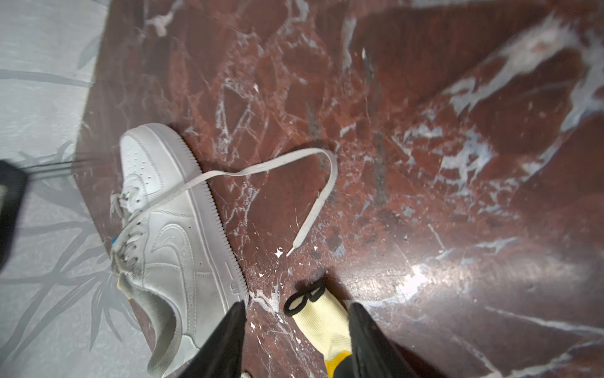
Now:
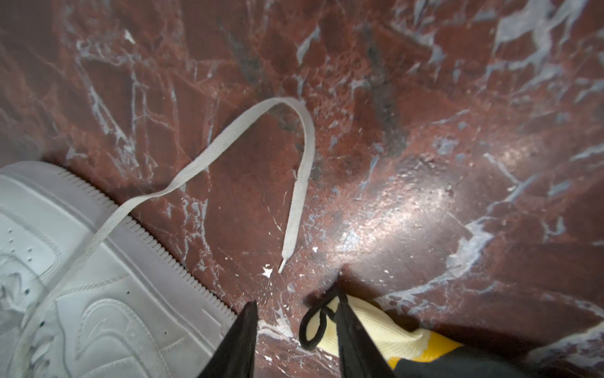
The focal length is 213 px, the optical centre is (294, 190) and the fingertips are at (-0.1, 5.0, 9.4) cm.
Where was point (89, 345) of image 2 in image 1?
[159, 247]
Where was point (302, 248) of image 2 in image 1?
[308, 244]
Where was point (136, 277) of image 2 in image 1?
[196, 220]
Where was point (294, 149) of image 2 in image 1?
[323, 180]
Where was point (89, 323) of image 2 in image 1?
[163, 235]
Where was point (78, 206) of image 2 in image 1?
[182, 163]
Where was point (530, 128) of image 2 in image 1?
[454, 219]
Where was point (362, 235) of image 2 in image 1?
[347, 249]
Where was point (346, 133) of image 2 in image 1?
[354, 182]
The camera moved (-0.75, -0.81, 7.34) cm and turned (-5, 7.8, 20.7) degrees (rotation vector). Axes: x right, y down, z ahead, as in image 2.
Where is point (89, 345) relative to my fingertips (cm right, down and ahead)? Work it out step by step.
Match in image 1: (159, 247)
Lens distortion: small, but non-square pixels can throw off triangulation
Depth ≈ 15.3 cm
Right of the camera ≈ -14.8 cm
Down from the camera ≈ 10.4 cm
Offset = (right, down, depth) − fingertips = (-14.8, 10.4, 15.3) − (-0.1, 5.0, 9.4) = (-14.7, 5.4, 5.9) cm
Would closing now pinch that exact spot? no
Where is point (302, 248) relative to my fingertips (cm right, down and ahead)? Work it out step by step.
Match in image 1: (308, 244)
Lens distortion: small
Without the rotation = (308, 244) rotated by (5, -7.8, -20.7) degrees = (294, 222)
Parallax in y = 222 − 248 = -26 px
Pixels from centre = 222 − 190 = 32 px
Depth = (focal length × move down − pixels from centre × move ahead) ÷ parallax = (213 × (-0.81) − 32 × 7.34) ÷ (-26) = (-172.53 − 234.88) ÷ (-26) = -407.41 ÷ (-26) = 15.7 cm
Right of the camera ≈ 0.6 cm
Down from the camera ≈ 4.0 cm
Offset = (right, down, depth) − fingertips = (0.6, 4.0, 15.7) − (-0.1, 5.0, 9.4) = (0.7, -1.0, 6.3) cm
Would closing now pinch that exact spot? no
